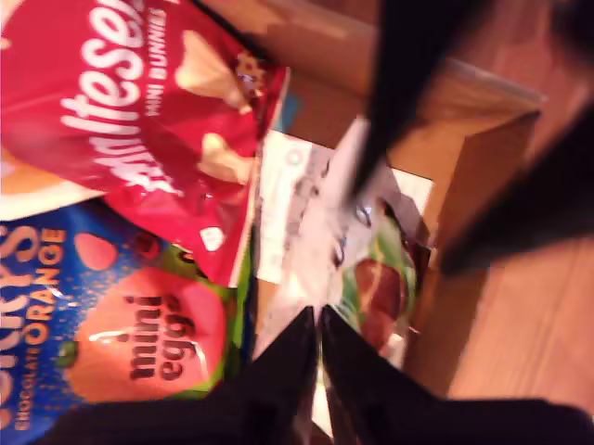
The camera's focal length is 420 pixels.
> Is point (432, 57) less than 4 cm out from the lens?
No
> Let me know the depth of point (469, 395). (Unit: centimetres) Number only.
25.0
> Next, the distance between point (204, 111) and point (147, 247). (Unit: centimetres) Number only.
6.7
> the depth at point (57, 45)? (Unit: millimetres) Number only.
145
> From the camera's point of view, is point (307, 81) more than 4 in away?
Yes
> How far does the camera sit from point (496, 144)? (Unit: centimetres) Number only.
20.7
